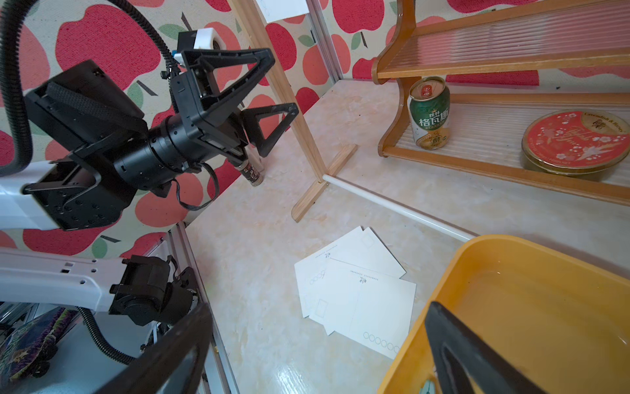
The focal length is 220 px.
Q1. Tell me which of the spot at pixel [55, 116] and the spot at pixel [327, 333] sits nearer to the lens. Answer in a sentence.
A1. The spot at pixel [55, 116] is closer to the camera.

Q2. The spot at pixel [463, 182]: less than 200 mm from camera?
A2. nope

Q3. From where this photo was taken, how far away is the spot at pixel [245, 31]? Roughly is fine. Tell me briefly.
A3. Looks like 293 mm.

